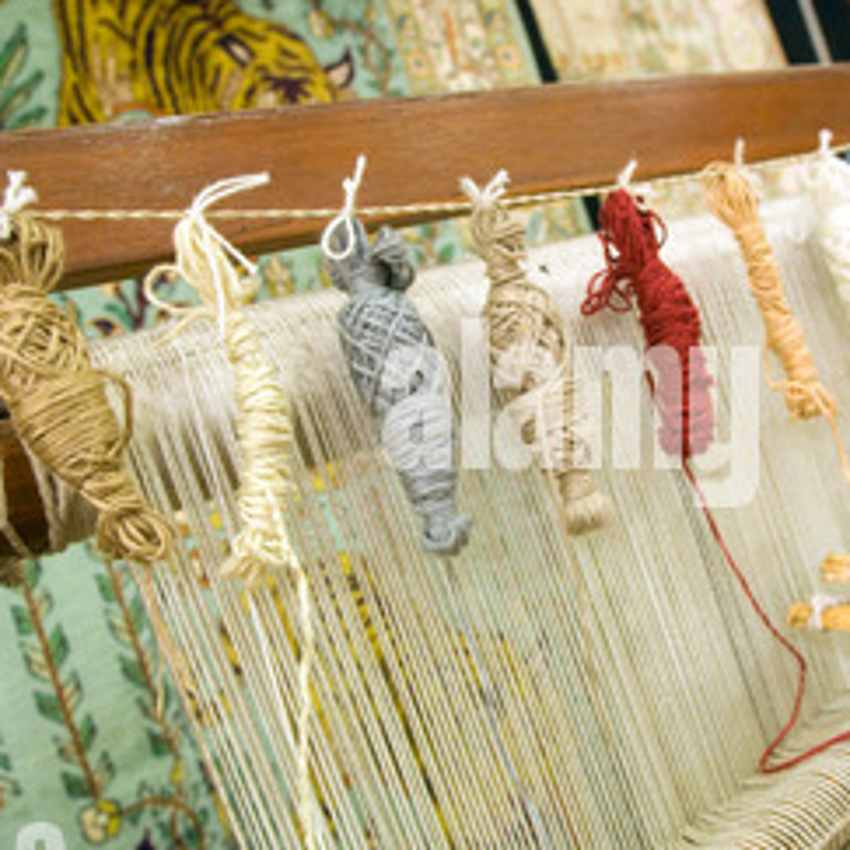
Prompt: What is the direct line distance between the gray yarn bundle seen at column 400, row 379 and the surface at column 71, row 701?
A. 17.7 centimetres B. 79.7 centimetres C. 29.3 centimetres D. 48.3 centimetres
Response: D.

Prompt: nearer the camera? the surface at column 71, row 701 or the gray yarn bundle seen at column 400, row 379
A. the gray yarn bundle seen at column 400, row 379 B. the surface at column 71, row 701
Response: A.

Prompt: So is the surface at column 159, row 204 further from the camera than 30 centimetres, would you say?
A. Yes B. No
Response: A.

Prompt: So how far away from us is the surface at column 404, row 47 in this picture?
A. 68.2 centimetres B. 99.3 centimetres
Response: B.

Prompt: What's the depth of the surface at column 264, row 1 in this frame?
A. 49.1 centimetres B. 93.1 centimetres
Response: B.

